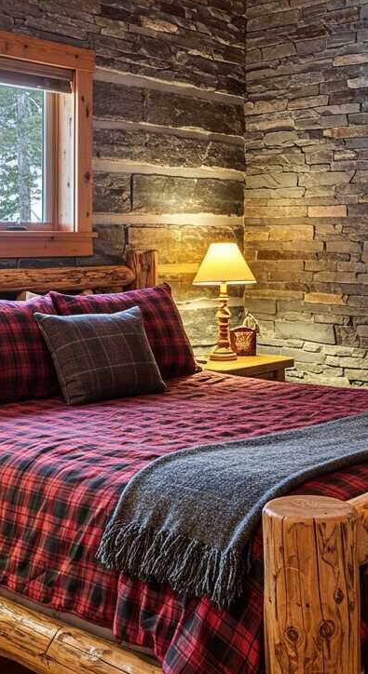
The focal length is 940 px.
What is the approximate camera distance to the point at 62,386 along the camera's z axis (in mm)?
3468

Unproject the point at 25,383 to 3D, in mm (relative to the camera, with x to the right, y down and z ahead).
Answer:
(-584, 171, 3459)

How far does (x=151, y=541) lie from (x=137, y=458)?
42 centimetres

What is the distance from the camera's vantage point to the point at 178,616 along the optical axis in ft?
6.62

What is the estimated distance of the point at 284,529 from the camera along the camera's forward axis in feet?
5.75

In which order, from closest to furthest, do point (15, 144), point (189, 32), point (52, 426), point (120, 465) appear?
1. point (120, 465)
2. point (52, 426)
3. point (15, 144)
4. point (189, 32)

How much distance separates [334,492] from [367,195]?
315 cm

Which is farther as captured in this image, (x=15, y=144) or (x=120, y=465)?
(x=15, y=144)

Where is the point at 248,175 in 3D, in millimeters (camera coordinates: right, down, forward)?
(375, -944, 5574)

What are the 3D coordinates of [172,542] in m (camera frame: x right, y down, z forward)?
(-0.02, 0.45, 2.04)

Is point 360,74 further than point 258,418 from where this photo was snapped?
Yes

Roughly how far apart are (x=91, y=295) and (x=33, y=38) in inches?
46.3

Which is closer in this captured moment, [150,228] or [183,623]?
[183,623]

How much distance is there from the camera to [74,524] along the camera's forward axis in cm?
231

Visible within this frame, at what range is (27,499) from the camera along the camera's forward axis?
2.45 meters

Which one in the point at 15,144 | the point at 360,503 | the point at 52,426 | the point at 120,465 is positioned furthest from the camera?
the point at 15,144

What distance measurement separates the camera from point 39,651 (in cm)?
239

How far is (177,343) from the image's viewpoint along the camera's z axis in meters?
4.09

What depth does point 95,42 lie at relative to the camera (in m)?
4.54

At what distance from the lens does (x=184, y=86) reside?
5.07m

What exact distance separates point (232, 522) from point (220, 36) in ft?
12.8

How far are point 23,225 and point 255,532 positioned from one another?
2696 mm

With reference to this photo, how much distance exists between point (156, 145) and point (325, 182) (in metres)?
0.97
